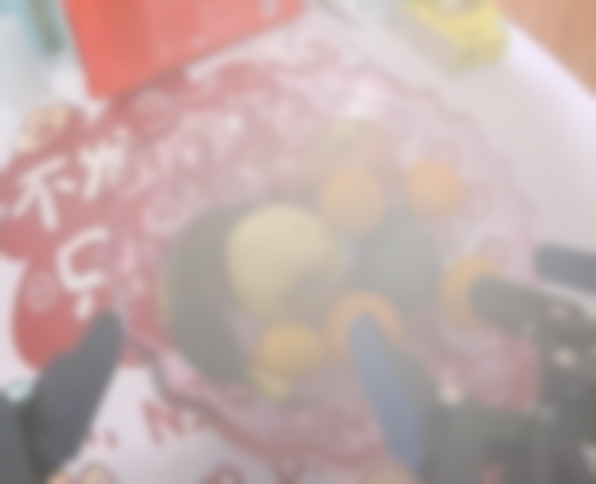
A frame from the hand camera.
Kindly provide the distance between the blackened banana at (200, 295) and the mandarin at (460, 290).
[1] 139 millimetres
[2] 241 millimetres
1
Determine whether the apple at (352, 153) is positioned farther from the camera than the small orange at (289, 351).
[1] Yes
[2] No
1
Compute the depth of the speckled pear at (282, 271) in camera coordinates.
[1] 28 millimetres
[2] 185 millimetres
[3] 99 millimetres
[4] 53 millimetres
2
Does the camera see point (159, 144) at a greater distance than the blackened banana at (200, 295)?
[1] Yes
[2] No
1
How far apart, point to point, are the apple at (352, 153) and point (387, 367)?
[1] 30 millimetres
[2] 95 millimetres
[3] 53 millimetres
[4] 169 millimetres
4
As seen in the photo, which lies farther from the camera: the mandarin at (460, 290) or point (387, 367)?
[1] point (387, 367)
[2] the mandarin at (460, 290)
2
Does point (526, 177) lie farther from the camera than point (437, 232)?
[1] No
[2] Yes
2
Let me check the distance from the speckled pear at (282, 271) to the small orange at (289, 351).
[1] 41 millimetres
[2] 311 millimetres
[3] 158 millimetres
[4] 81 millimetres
1
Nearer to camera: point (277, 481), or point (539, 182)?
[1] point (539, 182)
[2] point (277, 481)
2
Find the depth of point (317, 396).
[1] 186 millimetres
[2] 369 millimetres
1
